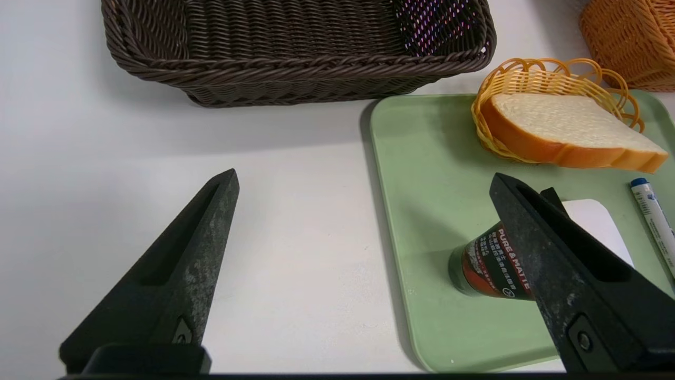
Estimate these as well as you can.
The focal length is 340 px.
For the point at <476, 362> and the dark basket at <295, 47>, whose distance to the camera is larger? the dark basket at <295, 47>
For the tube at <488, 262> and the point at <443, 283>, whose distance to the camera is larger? the point at <443, 283>
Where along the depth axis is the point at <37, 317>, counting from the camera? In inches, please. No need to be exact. approximately 10 inches
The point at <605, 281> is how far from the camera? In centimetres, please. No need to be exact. approximately 8 centimetres
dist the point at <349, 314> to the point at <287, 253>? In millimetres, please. approximately 74 millimetres
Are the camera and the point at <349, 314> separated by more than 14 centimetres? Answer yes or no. yes
